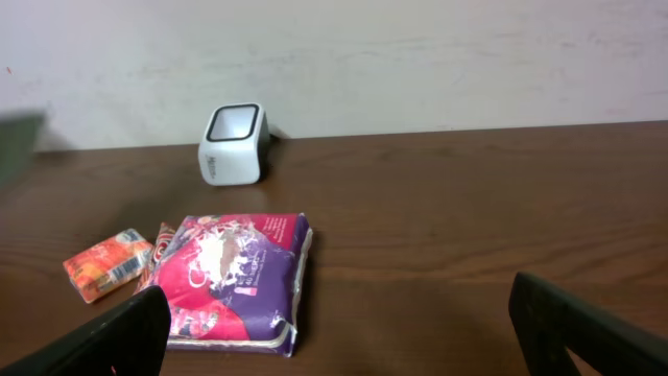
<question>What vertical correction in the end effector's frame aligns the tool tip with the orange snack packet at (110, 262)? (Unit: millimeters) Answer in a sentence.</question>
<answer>It's 133 mm down.</answer>
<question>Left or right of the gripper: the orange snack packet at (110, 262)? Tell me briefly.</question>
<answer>The orange snack packet at (110, 262)? left.</answer>
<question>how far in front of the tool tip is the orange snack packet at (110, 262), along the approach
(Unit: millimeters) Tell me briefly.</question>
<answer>195 mm from the fingertips.</answer>
